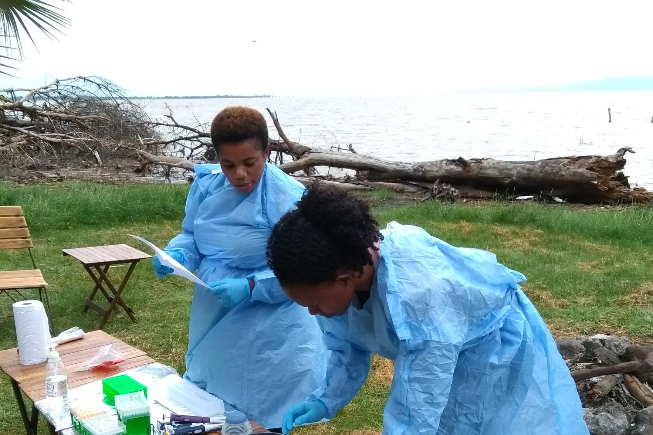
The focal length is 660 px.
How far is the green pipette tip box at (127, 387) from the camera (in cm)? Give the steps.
Endpoints: (103, 394), (146, 386)
True size ≈ 15.6 cm
Size in the image = √((146 − 103)² + (394 − 386)²) = 44 px
Depth = focal length × true size / size in the image = 660 × 15.6 / 44 = 234.0 cm
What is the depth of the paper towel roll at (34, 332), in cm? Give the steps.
Endpoints: (28, 300), (37, 364)
True size ≈ 27.0 cm
Size in the image = √((37 − 28)² + (364 − 300)²) = 65 px
Depth = focal length × true size / size in the image = 660 × 27.0 / 65 = 274.2 cm
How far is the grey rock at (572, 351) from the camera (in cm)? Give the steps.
Endpoints: (557, 348), (585, 348)
True size ≈ 17.4 cm
Size in the image = 585 − 557 = 28 px
Depth = focal length × true size / size in the image = 660 × 17.4 / 28 = 410.1 cm
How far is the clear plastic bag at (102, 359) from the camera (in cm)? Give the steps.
Endpoints: (74, 370), (124, 356)
True size ≈ 21.7 cm
Size in the image = √((124 − 74)² + (370 − 356)²) = 52 px
Depth = focal length × true size / size in the image = 660 × 21.7 / 52 = 275.4 cm
